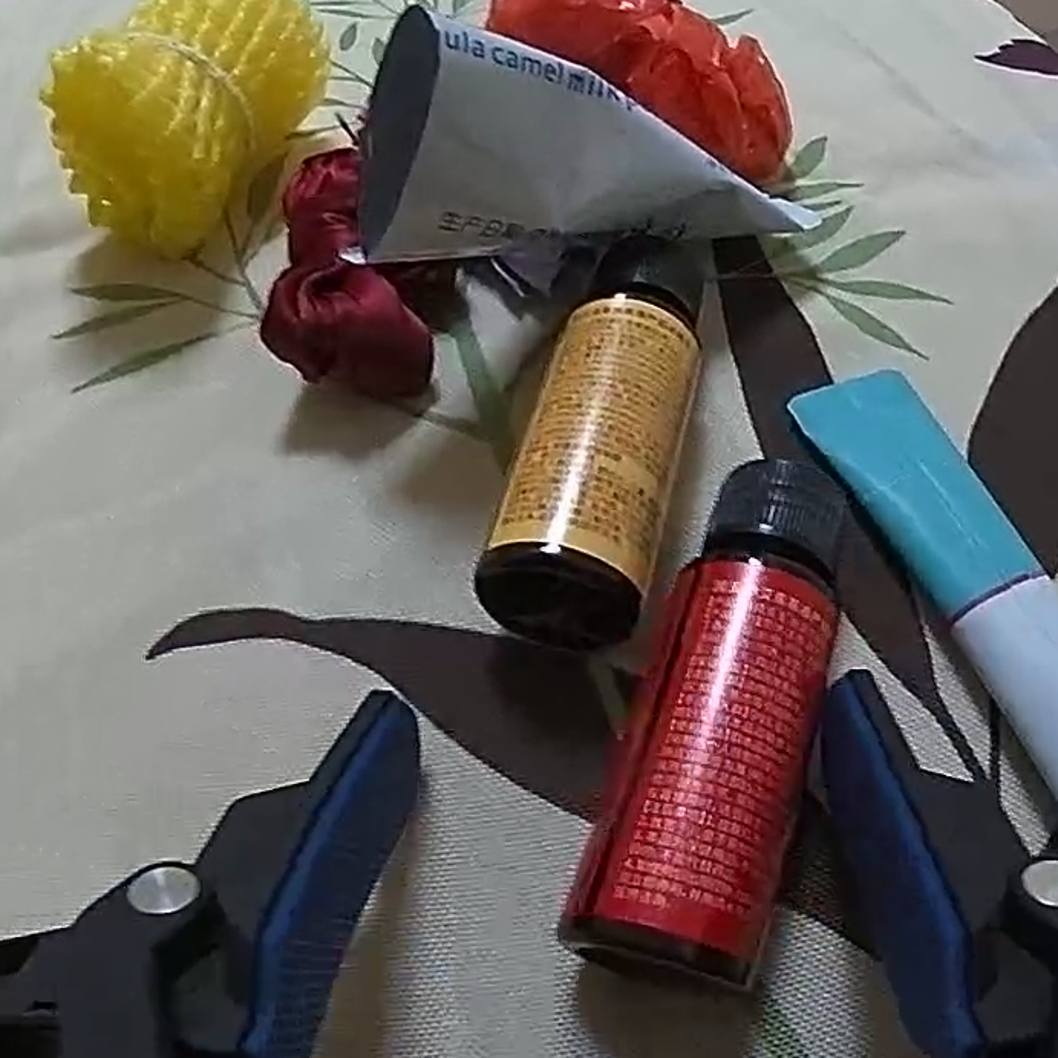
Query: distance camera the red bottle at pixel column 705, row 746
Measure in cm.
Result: The depth is 10.6 cm.
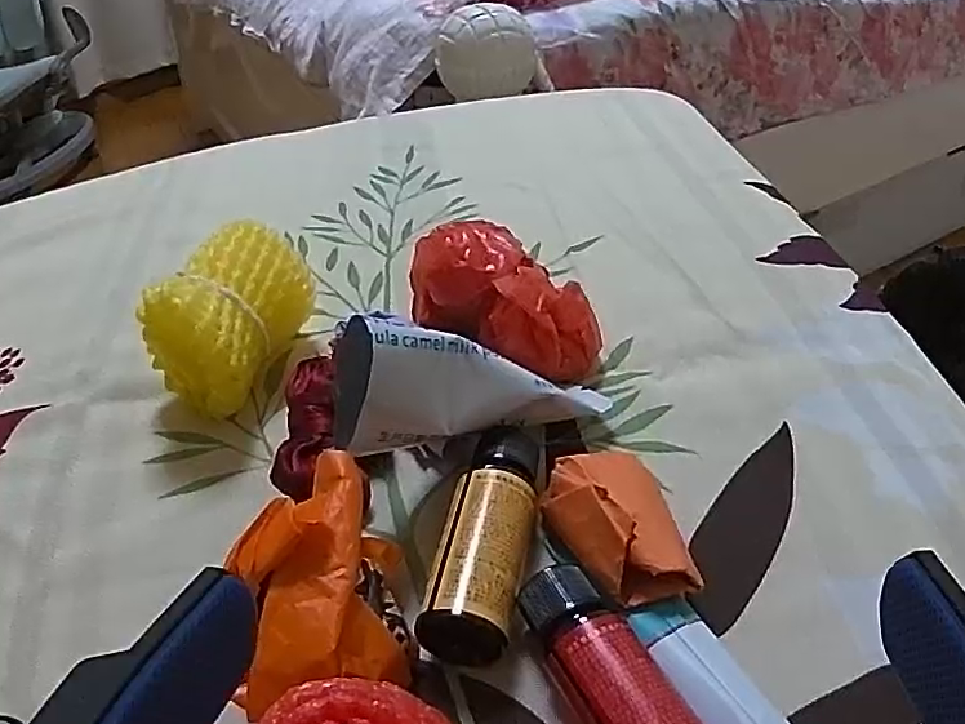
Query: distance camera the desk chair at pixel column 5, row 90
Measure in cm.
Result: The depth is 177.7 cm.
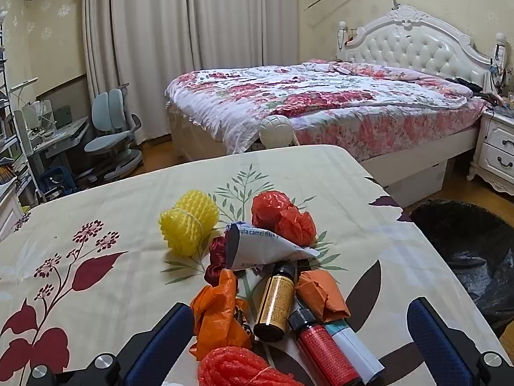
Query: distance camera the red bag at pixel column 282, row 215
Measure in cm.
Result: The depth is 25.9 cm.
